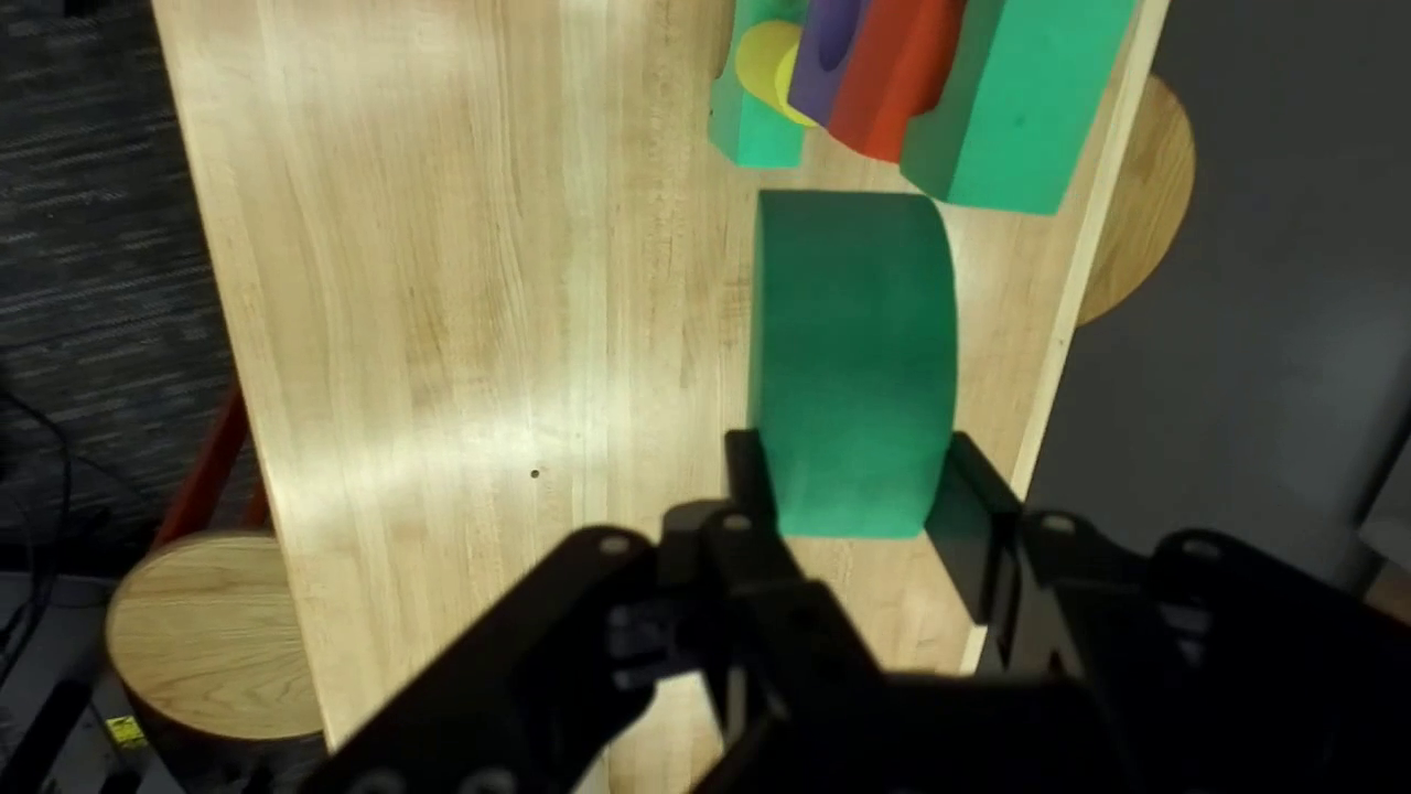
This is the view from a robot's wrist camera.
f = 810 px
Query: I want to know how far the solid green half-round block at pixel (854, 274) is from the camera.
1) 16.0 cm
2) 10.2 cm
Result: 1)
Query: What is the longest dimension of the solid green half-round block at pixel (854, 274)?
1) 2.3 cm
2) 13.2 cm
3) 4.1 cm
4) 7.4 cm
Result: 4)
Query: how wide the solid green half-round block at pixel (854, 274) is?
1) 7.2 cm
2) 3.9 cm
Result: 2)
